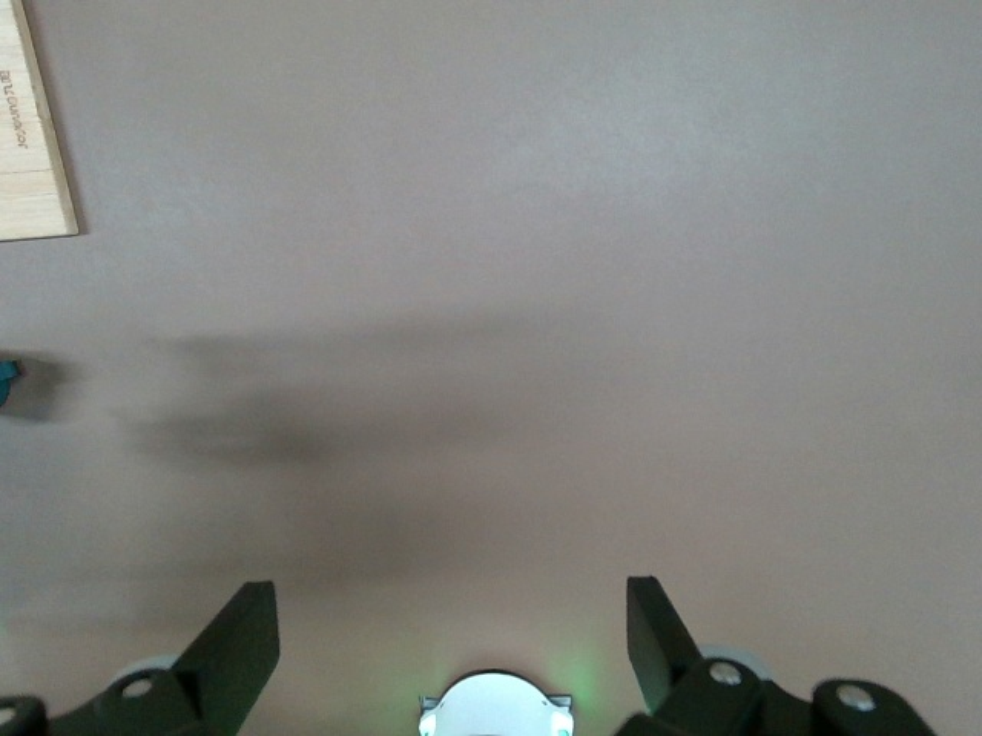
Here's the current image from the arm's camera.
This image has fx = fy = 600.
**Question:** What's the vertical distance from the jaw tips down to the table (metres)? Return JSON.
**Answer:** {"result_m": 0.465}

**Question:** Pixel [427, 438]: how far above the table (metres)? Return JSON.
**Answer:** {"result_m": 0.000}

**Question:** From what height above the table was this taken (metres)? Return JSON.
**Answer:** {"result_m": 0.607}

